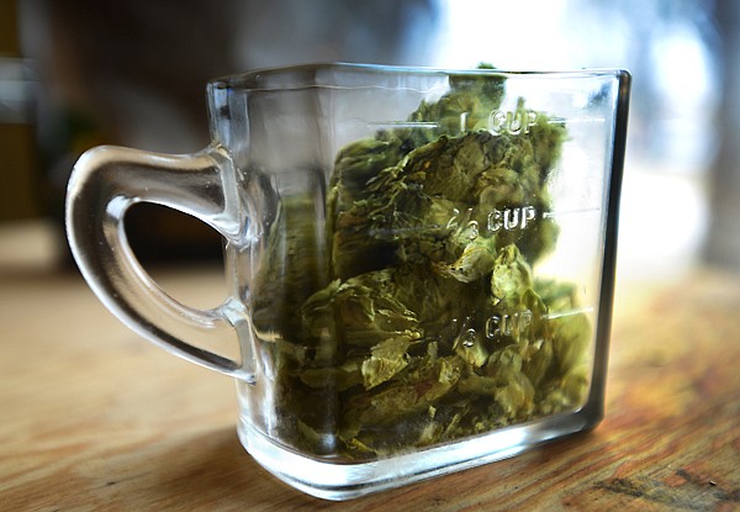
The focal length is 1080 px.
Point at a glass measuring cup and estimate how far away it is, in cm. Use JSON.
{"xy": [382, 262], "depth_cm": 19.8}
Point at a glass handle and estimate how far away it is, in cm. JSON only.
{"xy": [117, 259], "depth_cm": 21.1}
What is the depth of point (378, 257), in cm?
19.7
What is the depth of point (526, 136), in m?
0.213
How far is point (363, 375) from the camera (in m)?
0.199
